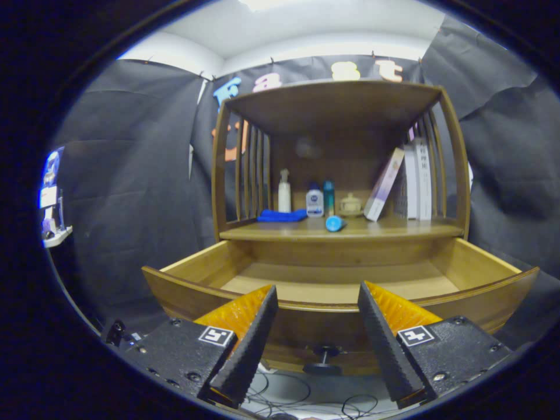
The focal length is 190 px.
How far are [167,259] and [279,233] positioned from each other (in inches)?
36.48

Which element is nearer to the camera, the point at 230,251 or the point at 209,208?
the point at 230,251

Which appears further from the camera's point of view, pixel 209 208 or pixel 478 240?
pixel 209 208

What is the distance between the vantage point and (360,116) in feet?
1.640

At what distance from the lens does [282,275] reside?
0.418 metres

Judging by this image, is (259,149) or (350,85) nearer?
(350,85)

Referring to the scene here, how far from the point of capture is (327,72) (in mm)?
1082

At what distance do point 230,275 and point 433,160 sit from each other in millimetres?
625

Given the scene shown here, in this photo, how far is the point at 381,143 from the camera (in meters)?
0.586

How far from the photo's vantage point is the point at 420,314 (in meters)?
0.068

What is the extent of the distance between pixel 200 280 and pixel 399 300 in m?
0.332

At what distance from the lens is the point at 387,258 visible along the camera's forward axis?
1.260 ft

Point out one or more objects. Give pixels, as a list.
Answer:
- open drawer (339, 300)
- stiff knob (324, 356)

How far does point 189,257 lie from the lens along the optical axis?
308mm

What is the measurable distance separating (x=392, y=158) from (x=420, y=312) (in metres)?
0.487

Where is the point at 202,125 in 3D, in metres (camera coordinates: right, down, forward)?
(-0.609, -0.692, 1.150)

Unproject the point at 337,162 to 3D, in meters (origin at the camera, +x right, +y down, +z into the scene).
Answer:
(0.206, -0.204, 0.651)

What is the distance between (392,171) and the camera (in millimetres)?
433
